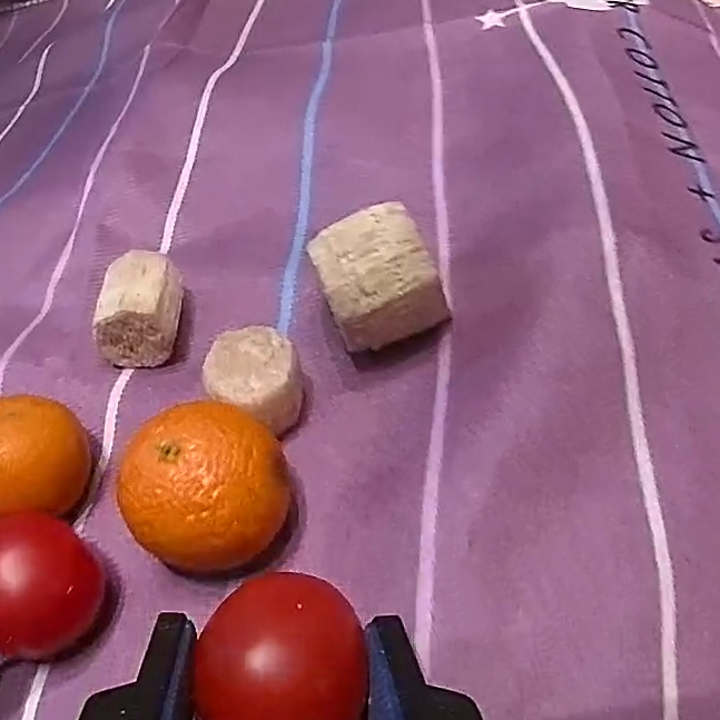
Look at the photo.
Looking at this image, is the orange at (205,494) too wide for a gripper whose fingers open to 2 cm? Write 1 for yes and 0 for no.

1

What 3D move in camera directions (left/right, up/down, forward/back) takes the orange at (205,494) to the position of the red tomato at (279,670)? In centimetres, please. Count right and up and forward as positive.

[1.4, -2.6, -2.7]

